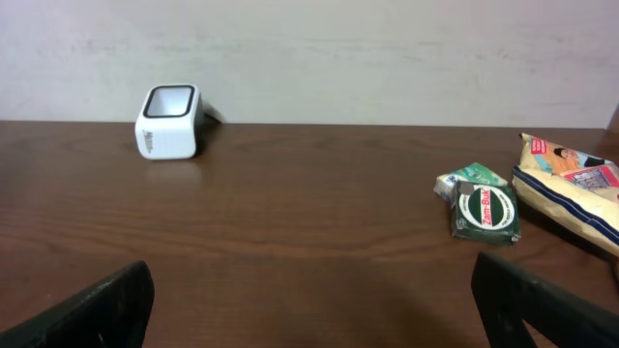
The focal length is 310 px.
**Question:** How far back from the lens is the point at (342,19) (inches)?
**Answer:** 20.1 inches

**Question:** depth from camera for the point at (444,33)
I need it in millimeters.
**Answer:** 518 millimeters

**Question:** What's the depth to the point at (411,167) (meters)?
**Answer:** 0.476 meters

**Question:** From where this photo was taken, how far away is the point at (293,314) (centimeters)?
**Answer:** 27.0 centimeters

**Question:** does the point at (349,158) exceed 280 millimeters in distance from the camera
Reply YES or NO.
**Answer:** YES

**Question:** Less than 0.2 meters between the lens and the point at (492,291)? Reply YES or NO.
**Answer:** YES

